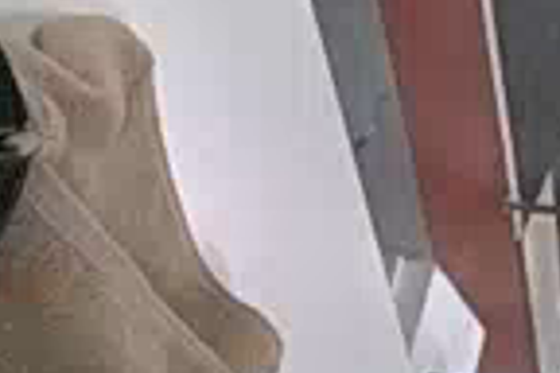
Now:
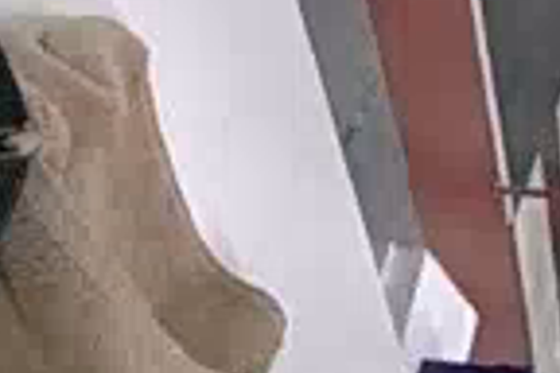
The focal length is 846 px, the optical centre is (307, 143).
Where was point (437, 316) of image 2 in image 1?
[444, 332]
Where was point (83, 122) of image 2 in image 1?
[84, 123]
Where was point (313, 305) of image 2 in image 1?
[315, 321]
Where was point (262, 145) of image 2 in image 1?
[269, 156]
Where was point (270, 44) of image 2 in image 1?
[279, 54]
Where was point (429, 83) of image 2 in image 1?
[440, 97]
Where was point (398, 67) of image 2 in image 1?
[409, 80]
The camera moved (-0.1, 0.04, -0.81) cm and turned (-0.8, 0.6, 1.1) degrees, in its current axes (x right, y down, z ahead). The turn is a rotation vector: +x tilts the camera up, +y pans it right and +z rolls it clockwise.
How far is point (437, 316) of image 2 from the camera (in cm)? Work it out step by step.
Same point in image 1: (444, 332)
Lens distortion: small
Without the rotation = (444, 332) rotated by (0.8, -0.6, -1.1) degrees = (438, 317)
Disparity in x = 438 - 437 = 1 px, too small to triangulate
Estimated depth ≈ 258.4 cm
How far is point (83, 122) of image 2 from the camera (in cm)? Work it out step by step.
Same point in image 1: (84, 123)
Lens distortion: small
Without the rotation = (84, 123) rotated by (0.8, -0.6, -1.1) degrees = (74, 115)
Disparity in x = 74 - 83 = -9 px, too small to triangulate
Estimated depth ≈ 39.3 cm
